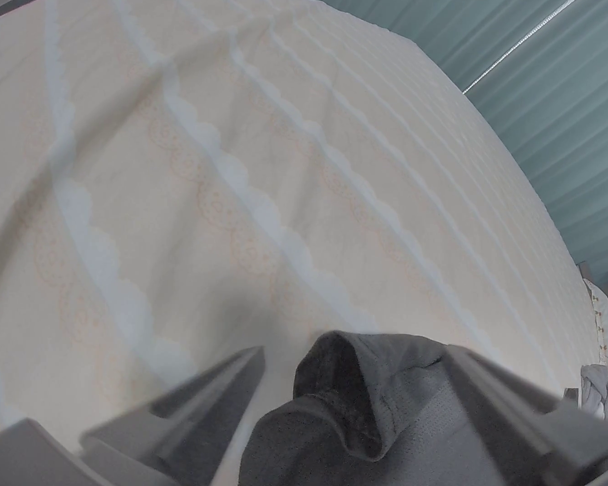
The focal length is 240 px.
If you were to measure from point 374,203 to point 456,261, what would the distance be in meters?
0.097

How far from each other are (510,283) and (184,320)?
32.8 centimetres

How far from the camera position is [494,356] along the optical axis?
155 millimetres

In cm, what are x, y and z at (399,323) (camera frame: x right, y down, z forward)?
(5.6, 5.0, 13.0)

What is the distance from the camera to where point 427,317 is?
14.1cm

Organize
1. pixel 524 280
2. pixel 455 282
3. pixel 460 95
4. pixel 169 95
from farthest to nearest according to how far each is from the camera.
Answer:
pixel 460 95 → pixel 524 280 → pixel 455 282 → pixel 169 95

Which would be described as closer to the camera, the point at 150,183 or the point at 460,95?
the point at 150,183

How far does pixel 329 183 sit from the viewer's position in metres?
0.153

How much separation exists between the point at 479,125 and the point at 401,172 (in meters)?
0.656

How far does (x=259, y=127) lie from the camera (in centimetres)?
14.8

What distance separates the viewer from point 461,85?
2.940ft

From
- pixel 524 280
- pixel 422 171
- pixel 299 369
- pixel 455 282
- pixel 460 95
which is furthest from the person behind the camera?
pixel 460 95

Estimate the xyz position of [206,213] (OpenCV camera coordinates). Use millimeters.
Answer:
(-47, -13, 111)

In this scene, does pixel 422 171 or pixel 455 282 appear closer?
pixel 455 282

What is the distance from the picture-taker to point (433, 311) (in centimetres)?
14.5

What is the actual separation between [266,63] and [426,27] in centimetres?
133.0

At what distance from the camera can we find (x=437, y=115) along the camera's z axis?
1.134 feet

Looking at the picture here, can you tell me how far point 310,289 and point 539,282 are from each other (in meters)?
0.434

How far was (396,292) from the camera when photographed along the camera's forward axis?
0.139m

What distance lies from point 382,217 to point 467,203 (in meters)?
0.166

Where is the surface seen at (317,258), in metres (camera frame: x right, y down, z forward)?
(0.007, 0.008, 0.126)

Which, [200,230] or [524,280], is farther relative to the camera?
[524,280]

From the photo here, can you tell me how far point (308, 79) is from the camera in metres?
0.202
